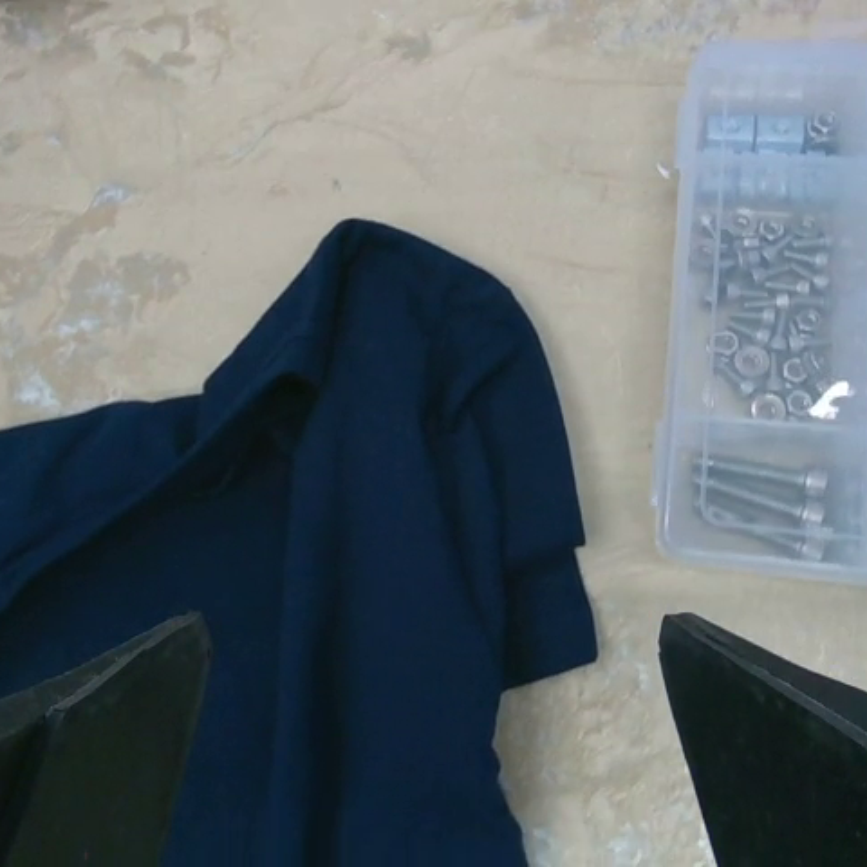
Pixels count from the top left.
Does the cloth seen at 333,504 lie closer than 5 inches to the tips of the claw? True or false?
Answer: False.
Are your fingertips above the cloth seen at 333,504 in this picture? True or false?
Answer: False.
